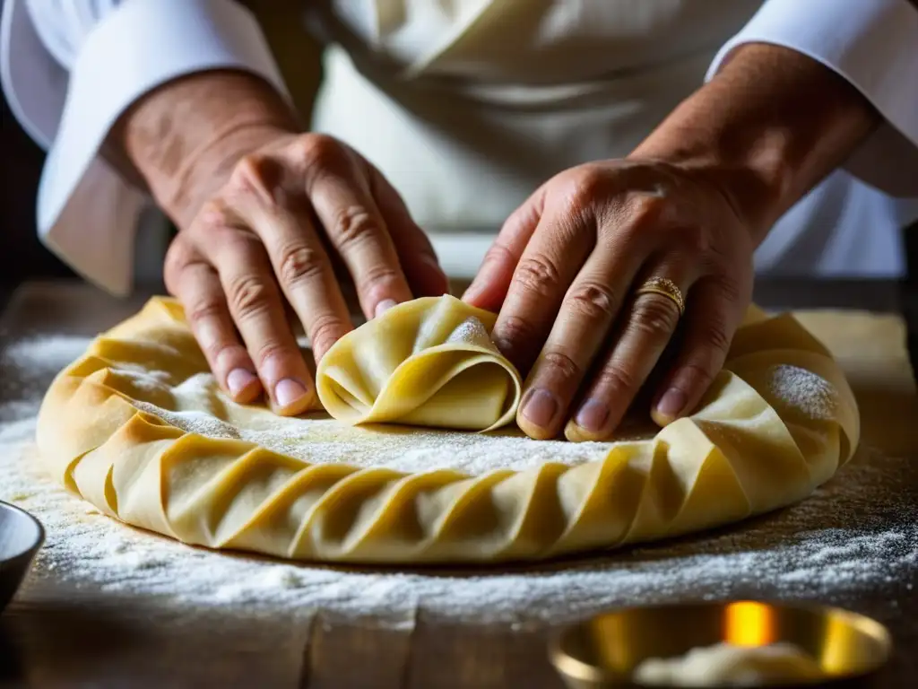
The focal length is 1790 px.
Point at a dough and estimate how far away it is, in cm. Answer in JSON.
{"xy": [428, 473], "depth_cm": 68.2}
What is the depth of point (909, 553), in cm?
68.2
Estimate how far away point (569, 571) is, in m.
0.67
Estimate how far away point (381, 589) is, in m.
0.65
